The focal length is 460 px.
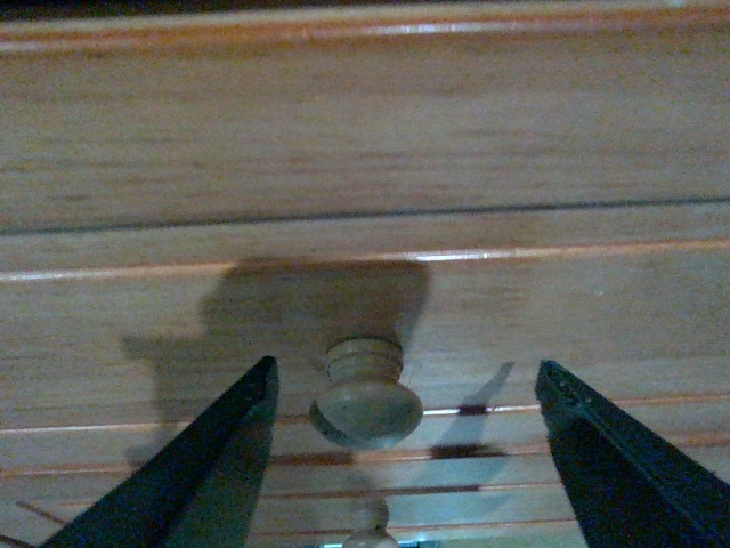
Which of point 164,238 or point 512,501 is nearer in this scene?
point 164,238

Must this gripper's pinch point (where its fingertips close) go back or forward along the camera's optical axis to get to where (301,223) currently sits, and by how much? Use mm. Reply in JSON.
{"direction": "back", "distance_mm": 25}

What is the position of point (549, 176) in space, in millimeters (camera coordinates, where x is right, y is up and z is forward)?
(29, 16, 71)

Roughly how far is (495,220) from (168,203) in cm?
5.4

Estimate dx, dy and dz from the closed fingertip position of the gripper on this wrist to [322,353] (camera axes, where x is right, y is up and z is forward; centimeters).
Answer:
(-1.9, 0.4, 0.5)

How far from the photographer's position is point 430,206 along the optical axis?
0.075m

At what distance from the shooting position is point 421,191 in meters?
0.072

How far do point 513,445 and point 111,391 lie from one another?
0.127 m

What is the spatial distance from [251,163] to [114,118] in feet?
0.061

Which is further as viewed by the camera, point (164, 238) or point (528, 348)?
point (528, 348)

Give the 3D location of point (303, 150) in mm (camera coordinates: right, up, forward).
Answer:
(-9, 19, 66)

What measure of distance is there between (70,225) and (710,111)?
99 mm

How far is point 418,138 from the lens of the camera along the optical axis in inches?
2.57

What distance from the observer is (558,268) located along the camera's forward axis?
3.43 inches

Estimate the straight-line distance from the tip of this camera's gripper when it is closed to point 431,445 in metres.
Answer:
0.064

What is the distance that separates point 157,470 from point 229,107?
0.173ft

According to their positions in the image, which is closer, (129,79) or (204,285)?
(129,79)

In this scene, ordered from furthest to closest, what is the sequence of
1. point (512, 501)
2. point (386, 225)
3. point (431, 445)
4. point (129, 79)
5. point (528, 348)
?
point (512, 501), point (431, 445), point (528, 348), point (386, 225), point (129, 79)

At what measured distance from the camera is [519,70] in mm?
58

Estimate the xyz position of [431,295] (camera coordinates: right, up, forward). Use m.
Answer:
(0.013, -0.003, 0.092)

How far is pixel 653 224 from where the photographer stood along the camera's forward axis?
79 millimetres

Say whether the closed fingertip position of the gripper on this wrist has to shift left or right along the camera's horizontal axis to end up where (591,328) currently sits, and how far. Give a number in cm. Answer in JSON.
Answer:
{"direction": "right", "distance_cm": 4.2}

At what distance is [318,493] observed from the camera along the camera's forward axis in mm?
186

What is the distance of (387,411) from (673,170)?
6.7cm

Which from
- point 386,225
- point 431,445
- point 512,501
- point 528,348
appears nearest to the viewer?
point 386,225

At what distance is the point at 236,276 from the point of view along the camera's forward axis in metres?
0.086

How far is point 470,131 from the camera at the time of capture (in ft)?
0.212
